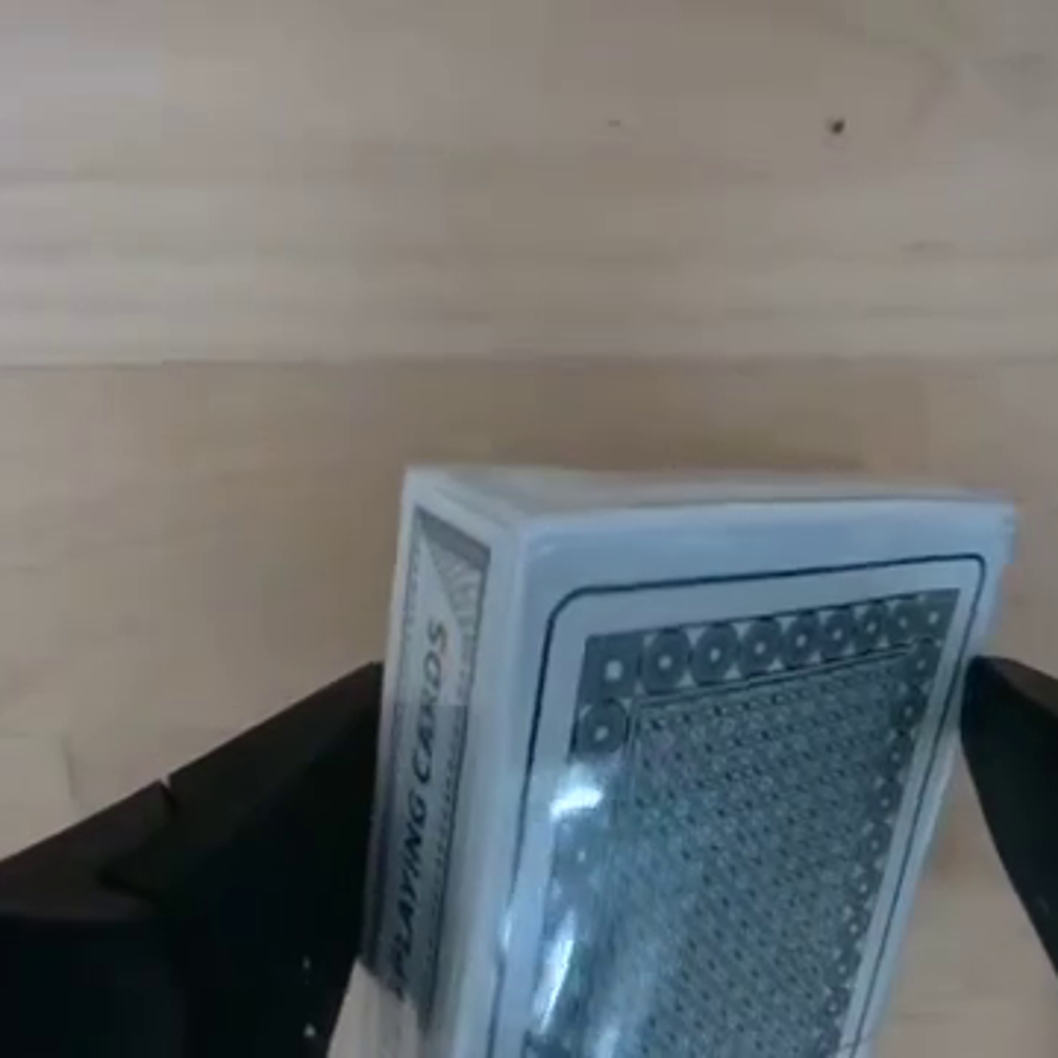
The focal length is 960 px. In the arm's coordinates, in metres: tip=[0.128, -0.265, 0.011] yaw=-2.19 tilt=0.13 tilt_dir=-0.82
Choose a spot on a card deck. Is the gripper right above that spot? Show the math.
Card deck: pixel (692, 733)
Where the gripper would land: (681, 695)
Error right in the image ≈ -0.002 m
Error up in the image ≈ 0.006 m (measured in the arm's xy plane; from this camera angle, the point appears below the landing spot)
Image right, in the arm's axes = (cos(yaw), sin(yaw)) = (cos(-2.19), sin(-2.19)) = (-0.580, -0.814)
Image up, in the arm's axes = (-sin(yaw), cos(yaw)) = (0.814, -0.580)
Move = error right · image right + error up · image up = -0.002 · (-0.580, -0.814) + 0.006 · (0.814, -0.580) = (0.006, -0.002) m
Target = tip + move = (0.128, -0.265) + (0.006, -0.002) = (0.134, -0.267) m
Length of the move = √(0.006² + (-0.002)²) = 0.006 m
Lined up (within 0.02 m)? 0.006 < 0.02, so yes
